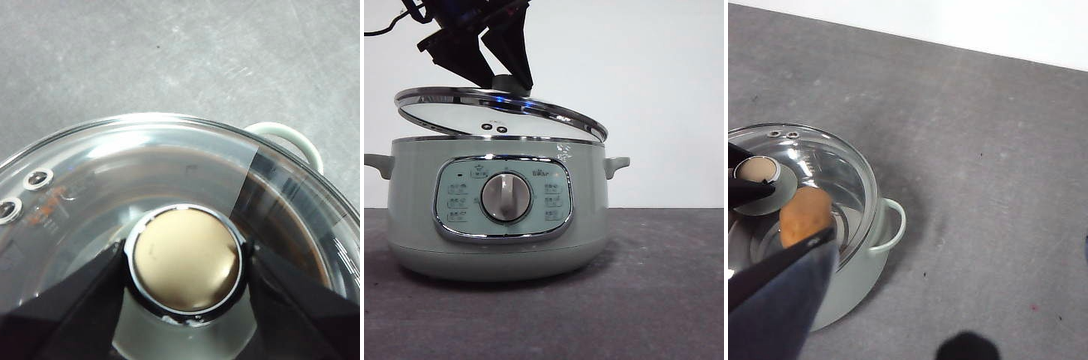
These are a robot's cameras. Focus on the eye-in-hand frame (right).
For alignment with the pot at (856, 285), is a left correction of the hand required? (Y/N)
Y.

How far is the lid at (823, 162) laterally from where the fingertips are? Reply in plain English.
About 19.0 cm left, I think.

Please tell me how far I should go up or down in the gripper's own frame to center on the pot at (856, 285). Reply in plain English.
Move 22.7 cm down.

I need to line up with the orange-brown potato at (804, 214). How far sideways? Reply in plain English.
From here, 19.4 cm left.

How much does the wrist need to advance for the fingertips to be even with the orange-brown potato at (804, 214)? Reply in plain English.
29.6 cm along the approach axis.

If the end effector travels 24 cm straight along where it's pointed, does it stop short of the lid at (823, 162)? (Y/N)
Y.

